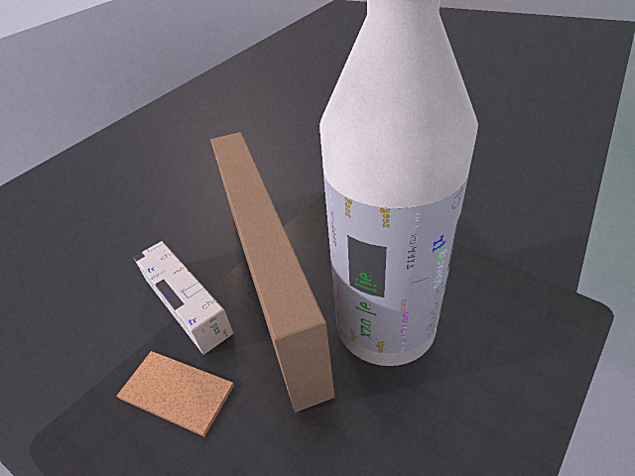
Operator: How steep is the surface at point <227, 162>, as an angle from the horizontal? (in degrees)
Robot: 0
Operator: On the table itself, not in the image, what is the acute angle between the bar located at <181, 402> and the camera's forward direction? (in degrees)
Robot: 63
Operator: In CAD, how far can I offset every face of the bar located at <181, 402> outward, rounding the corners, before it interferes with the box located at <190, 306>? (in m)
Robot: 0.011
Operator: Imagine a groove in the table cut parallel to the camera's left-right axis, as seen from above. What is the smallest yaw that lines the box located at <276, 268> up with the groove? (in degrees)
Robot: 71
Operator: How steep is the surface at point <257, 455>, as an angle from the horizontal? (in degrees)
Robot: 0
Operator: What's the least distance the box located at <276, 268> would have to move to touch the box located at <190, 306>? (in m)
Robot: 0.024
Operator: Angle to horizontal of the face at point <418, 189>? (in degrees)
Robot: 90
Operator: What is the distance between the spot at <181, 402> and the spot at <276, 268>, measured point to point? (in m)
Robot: 0.108
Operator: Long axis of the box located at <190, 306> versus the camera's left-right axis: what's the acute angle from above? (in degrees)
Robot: 49
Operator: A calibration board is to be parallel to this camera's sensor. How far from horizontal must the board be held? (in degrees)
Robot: 47
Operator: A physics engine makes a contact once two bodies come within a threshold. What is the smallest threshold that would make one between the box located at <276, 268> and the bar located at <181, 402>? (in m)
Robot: 0.031
